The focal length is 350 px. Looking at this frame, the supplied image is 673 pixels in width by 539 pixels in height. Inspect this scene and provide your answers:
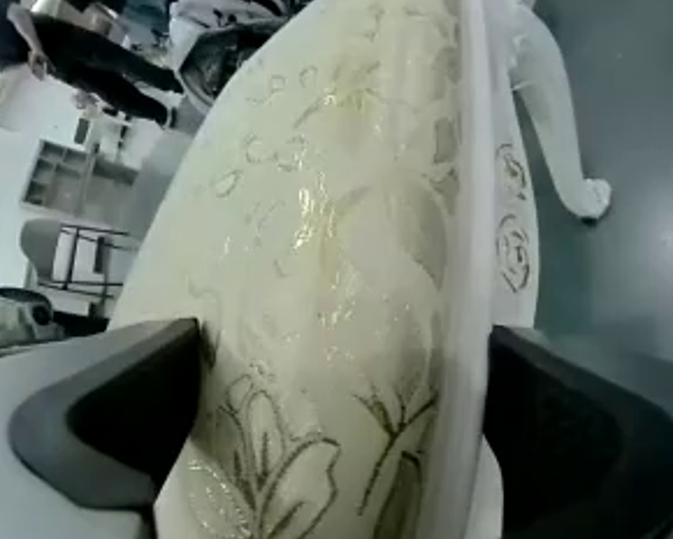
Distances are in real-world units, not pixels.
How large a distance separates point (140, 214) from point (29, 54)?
148.1 centimetres

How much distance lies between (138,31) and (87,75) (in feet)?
2.50

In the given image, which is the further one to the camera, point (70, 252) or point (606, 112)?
point (70, 252)

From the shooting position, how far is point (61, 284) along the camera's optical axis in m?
2.25

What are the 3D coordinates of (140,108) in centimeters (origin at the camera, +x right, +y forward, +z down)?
(-127.0, 188.8, -95.2)

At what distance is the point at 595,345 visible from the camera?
384 millimetres

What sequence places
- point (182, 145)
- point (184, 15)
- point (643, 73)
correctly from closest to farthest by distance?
point (643, 73)
point (184, 15)
point (182, 145)

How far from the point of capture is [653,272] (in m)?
0.34

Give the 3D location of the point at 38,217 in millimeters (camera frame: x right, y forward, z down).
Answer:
(-3053, 2986, -325)

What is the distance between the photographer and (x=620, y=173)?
36.0cm

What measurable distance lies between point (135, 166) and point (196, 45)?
3.65 metres

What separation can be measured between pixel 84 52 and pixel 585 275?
7.646ft

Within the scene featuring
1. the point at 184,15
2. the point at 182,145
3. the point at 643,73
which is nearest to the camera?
the point at 643,73

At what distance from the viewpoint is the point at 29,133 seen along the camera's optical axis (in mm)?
2997

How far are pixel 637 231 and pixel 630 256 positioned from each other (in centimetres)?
3.2

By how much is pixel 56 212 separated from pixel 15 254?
60.5 centimetres

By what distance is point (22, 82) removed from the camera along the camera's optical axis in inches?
117.39

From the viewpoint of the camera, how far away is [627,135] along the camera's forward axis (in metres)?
0.35

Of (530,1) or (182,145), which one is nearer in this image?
(530,1)

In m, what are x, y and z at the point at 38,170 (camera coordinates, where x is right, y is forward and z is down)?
(-3.227, 3.022, -0.829)

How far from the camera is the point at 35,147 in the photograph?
3.02 meters

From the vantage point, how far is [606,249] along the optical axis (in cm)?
37.7

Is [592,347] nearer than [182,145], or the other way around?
[592,347]
